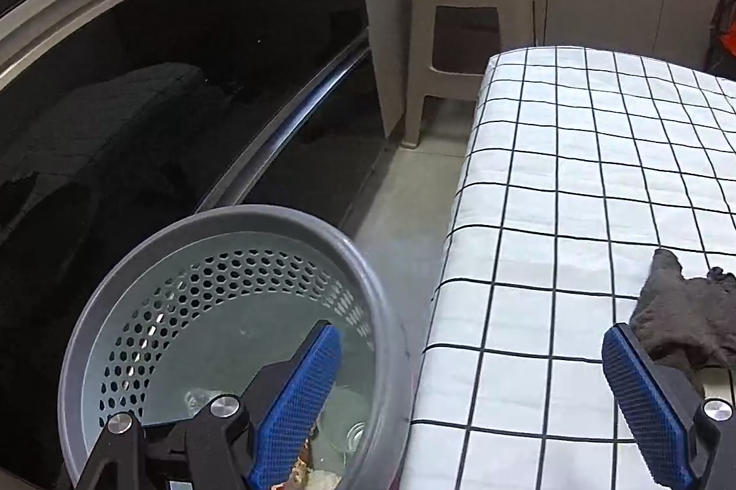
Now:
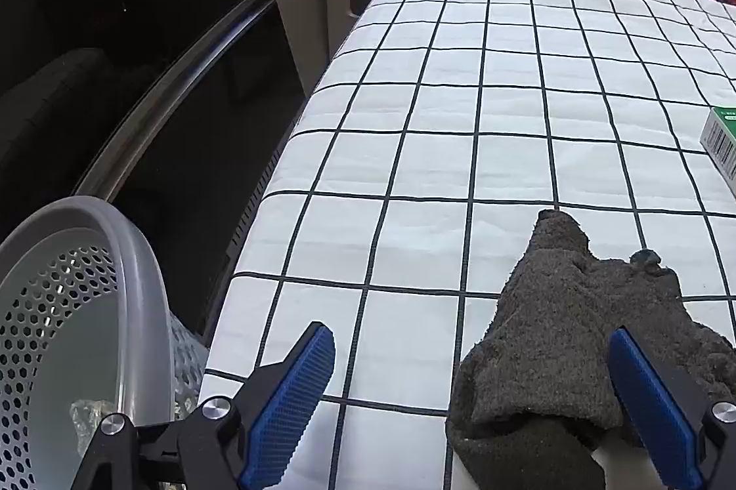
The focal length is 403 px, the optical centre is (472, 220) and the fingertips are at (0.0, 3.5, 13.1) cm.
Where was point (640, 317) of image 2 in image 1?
[716, 302]
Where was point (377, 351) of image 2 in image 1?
[568, 328]
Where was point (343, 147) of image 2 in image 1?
[516, 198]
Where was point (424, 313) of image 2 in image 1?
[593, 307]
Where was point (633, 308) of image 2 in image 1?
[711, 299]
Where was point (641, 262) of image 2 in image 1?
[713, 274]
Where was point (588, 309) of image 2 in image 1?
[689, 300]
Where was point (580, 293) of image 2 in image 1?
[683, 292]
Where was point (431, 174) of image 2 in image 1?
[581, 221]
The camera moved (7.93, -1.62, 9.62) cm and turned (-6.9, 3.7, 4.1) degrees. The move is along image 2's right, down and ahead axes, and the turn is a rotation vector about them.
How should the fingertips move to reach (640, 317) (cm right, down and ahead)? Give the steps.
Match in image 1: (716, 302)
Lens distortion: too large to triangulate
Depth by eye ≈ 12.7 cm
Right of the camera ≈ 5.8 cm
Down from the camera ≈ 3.3 cm
Offset = (right, down, depth) − fingertips = (5.8, 3.3, 12.7) − (0.0, 3.5, 13.1) = (5.8, -0.2, -0.4) cm
Between the fingers? no
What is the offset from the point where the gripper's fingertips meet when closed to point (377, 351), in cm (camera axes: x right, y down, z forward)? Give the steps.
Match in image 1: (568, 328)
Lens distortion: too large to triangulate
Depth by eye ≈ 13.9 cm
Right of the camera ≈ -3.5 cm
Down from the camera ≈ 4.8 cm
Offset = (right, down, depth) − fingertips = (-3.5, 4.8, 13.9) − (0.0, 3.5, 13.1) = (-3.5, 1.3, 0.8) cm
Between the fingers? maybe
